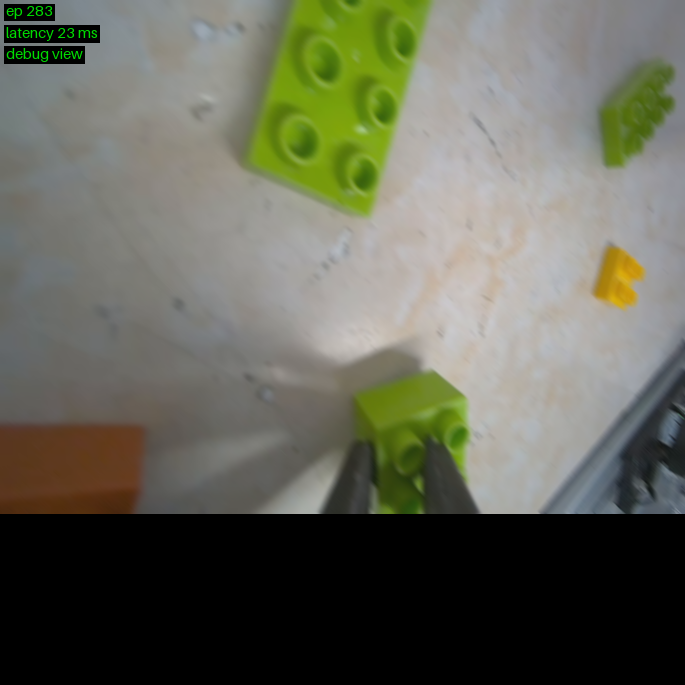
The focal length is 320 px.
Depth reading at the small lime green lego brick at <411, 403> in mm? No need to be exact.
92
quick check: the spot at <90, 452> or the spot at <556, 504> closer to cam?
spot at <90, 452>
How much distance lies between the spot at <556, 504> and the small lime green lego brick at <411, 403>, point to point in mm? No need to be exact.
217
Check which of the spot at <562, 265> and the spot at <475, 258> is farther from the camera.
spot at <562, 265>
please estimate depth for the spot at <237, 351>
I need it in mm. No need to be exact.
81
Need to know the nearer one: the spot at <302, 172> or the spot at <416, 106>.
spot at <302, 172>
